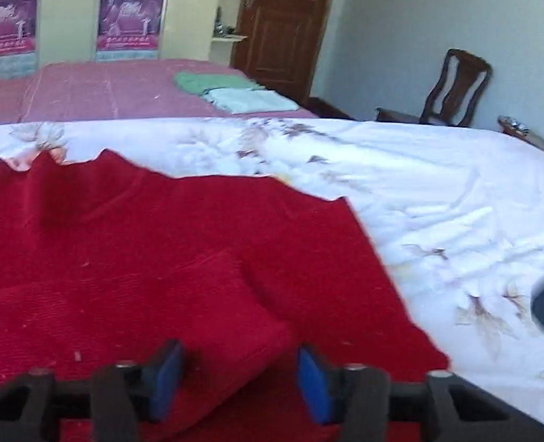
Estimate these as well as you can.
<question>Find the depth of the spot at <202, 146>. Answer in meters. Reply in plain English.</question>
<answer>In this image, the depth of the spot at <202, 146> is roughly 0.346 m.</answer>
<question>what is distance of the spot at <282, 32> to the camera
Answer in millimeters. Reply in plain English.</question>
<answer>The spot at <282, 32> lies at roughly 2880 mm from the camera.</answer>
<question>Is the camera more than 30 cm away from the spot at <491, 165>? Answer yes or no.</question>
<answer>yes</answer>
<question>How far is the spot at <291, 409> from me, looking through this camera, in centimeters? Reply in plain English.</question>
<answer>The spot at <291, 409> sits 14.0 cm from the camera.</answer>
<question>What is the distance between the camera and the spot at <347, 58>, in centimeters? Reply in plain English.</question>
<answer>From where the picture was taken, the spot at <347, 58> is about 299.9 cm away.</answer>
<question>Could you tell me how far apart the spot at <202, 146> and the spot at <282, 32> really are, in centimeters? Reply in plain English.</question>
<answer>Taking depth into account, the spot at <202, 146> and the spot at <282, 32> are 291.2 cm apart.</answer>
